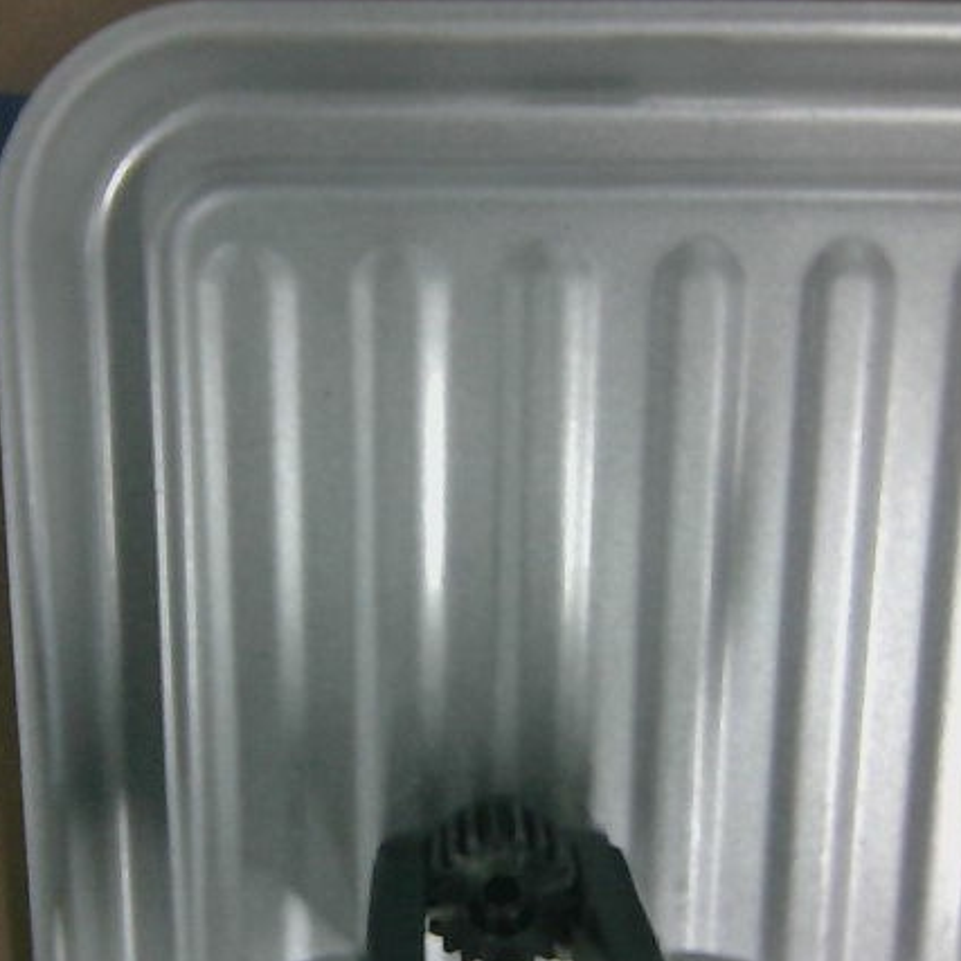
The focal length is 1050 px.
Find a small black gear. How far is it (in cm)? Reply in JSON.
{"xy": [503, 867], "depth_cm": 14.9}
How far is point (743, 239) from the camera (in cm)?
13.9
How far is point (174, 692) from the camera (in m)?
0.154
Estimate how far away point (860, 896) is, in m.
0.155
